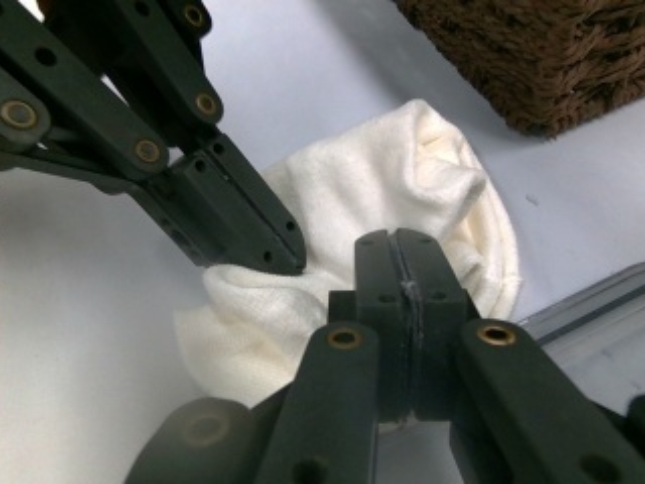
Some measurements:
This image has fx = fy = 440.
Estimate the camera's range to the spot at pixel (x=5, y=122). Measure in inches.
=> It's about 3.0 inches away.
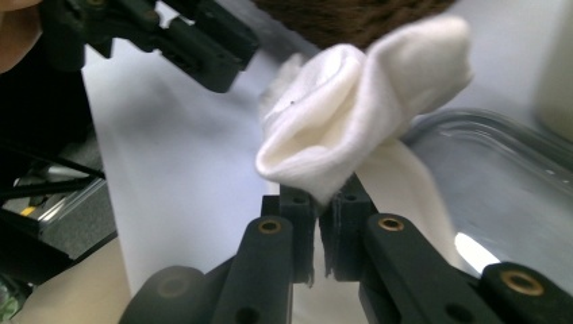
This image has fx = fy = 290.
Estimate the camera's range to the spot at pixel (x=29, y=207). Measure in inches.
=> It's about 55.5 inches away.
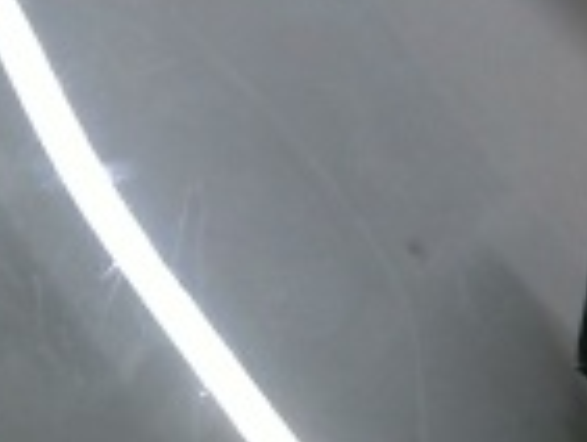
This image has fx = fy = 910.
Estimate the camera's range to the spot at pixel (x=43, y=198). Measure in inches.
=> It's about 4.4 inches away.
